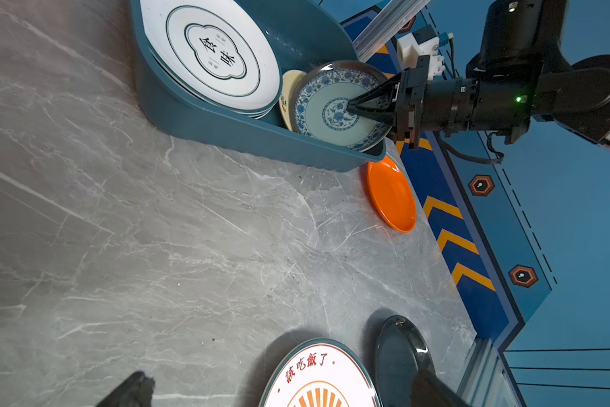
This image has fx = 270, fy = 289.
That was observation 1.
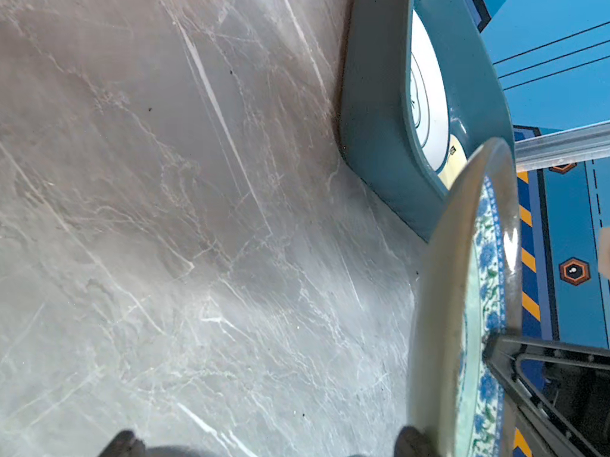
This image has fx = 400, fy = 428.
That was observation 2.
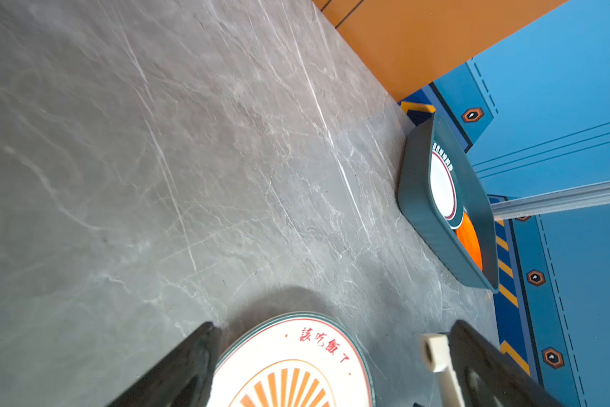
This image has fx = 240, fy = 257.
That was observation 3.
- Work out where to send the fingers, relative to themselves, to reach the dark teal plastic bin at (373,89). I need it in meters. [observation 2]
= 0.086 right; 0.036 up; 0.261 forward
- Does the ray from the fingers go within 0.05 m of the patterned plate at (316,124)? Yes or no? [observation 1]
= No
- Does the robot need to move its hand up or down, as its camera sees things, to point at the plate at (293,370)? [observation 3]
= down
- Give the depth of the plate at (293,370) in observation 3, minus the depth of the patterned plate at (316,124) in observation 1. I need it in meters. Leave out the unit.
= -0.176
